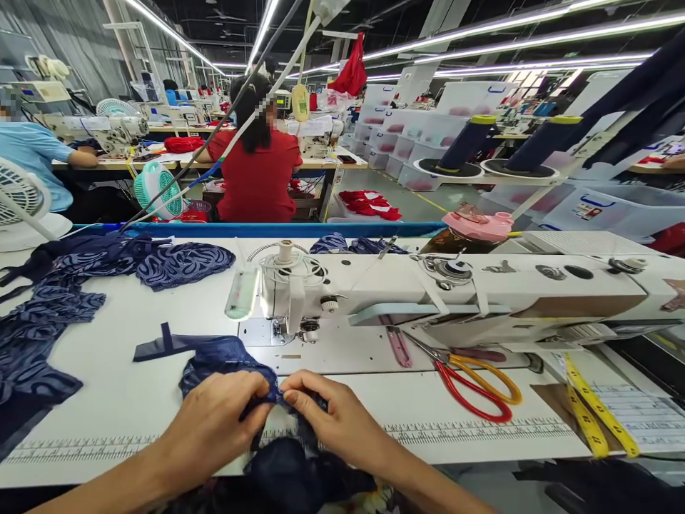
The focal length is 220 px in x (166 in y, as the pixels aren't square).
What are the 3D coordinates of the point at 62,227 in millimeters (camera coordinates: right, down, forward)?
(-722, -103, 407)

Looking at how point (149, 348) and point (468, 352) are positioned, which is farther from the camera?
point (468, 352)

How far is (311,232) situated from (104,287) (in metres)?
0.576

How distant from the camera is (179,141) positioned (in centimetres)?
104.4

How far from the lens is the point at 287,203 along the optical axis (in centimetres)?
109.7

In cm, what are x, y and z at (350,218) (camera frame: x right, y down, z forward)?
(4.6, -38.7, 178.4)

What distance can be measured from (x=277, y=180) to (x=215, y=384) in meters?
0.972

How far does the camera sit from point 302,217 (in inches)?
83.23

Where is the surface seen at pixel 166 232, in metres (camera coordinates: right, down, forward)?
(-0.504, -0.097, 0.544)

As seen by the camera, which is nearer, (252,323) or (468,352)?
(252,323)

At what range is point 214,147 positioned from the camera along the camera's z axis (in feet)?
2.608

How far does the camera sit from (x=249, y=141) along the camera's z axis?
0.762m

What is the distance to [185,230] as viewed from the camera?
57.4cm

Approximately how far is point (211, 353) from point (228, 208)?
895 mm

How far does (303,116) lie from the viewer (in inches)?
13.57

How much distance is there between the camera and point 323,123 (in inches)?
48.03

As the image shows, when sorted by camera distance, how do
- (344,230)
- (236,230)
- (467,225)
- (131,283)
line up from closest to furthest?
1. (131,283)
2. (467,225)
3. (236,230)
4. (344,230)

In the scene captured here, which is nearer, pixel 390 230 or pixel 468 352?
pixel 468 352

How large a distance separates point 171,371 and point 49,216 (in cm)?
63.4

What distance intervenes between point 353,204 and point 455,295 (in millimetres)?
1631

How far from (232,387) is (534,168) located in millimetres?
695

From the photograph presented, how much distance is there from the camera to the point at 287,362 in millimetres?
346

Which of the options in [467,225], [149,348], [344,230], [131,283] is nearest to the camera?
[149,348]
